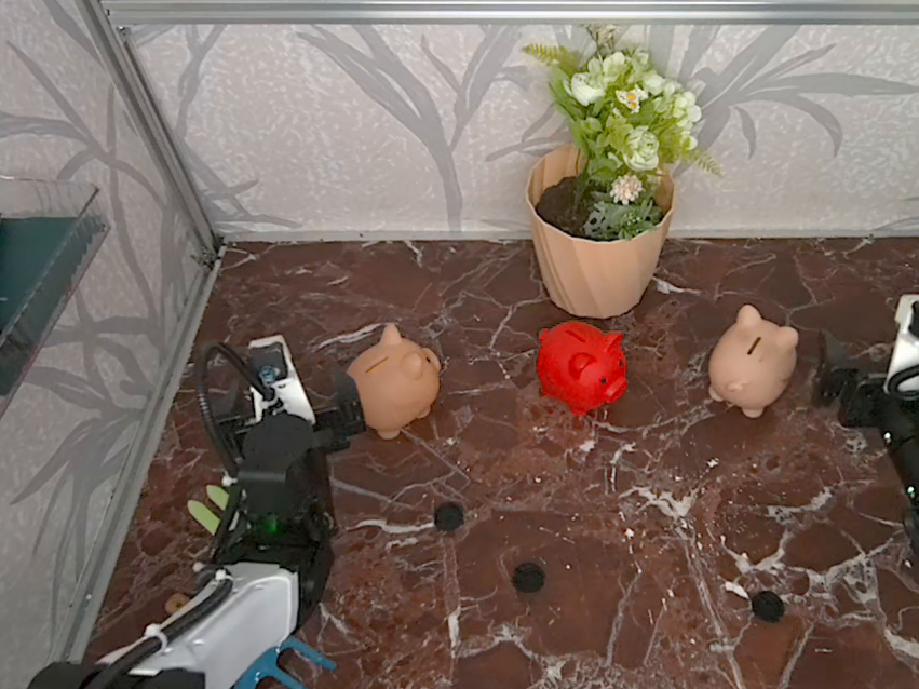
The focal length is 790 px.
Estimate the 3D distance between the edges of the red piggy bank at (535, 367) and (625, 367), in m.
0.11
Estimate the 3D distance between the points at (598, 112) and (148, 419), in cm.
72.9
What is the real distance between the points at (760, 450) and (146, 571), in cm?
73.7
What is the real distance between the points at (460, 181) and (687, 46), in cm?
38.6
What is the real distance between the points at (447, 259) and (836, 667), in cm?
74.1
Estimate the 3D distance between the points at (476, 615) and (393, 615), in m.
0.09
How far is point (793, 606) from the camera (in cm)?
87.4
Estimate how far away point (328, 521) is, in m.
0.71
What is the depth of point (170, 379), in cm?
112.0
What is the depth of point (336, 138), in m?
1.13
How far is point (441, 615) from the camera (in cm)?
86.7
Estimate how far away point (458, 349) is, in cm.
109.8
